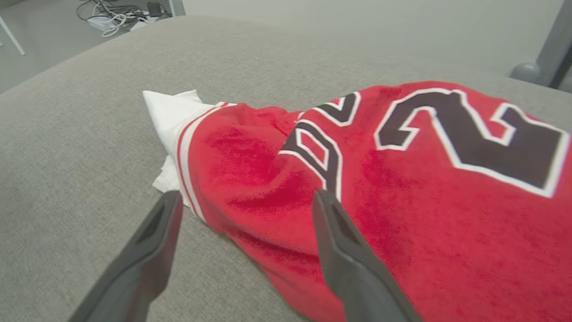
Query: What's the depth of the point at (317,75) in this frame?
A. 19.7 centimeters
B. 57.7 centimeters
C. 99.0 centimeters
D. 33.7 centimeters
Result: D.
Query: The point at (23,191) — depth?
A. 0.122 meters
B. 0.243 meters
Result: B.
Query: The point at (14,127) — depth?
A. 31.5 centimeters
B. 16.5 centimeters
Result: A.
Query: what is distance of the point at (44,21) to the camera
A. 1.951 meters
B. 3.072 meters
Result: A.
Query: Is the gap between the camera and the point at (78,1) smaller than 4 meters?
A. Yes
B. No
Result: A.
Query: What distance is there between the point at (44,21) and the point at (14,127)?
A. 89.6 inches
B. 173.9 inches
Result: A.
